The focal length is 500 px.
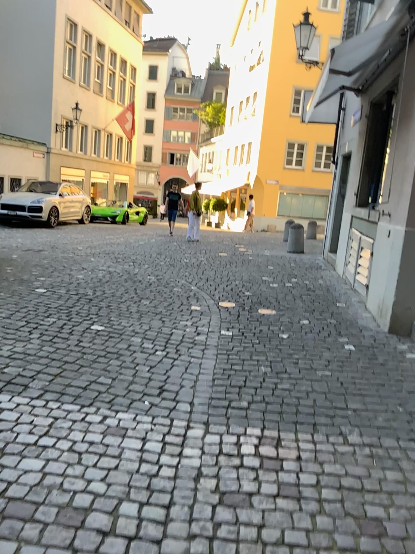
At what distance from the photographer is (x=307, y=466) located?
7.77 feet

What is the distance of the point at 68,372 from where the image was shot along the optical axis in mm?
3233

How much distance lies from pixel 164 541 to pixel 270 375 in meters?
1.85

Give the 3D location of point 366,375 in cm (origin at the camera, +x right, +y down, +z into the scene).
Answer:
(114, 71, 359)

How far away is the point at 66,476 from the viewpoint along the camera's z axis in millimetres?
2130

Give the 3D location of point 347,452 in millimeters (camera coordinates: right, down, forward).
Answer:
(703, 883, 2514)

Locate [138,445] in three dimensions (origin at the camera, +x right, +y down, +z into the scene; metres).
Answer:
(-0.34, 0.83, 2.46)

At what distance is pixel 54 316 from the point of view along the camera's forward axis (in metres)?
4.52

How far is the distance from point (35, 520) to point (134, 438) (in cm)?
74

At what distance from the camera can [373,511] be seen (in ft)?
6.77

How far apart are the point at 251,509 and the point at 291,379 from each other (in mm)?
1513

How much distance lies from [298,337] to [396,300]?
1039 mm

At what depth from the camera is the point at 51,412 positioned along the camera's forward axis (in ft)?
8.73

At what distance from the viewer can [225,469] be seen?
231 centimetres

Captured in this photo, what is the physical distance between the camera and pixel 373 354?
4072 mm

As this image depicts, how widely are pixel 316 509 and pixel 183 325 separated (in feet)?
8.97

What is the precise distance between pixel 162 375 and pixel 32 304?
6.73ft

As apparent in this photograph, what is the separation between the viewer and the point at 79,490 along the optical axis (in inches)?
80.6
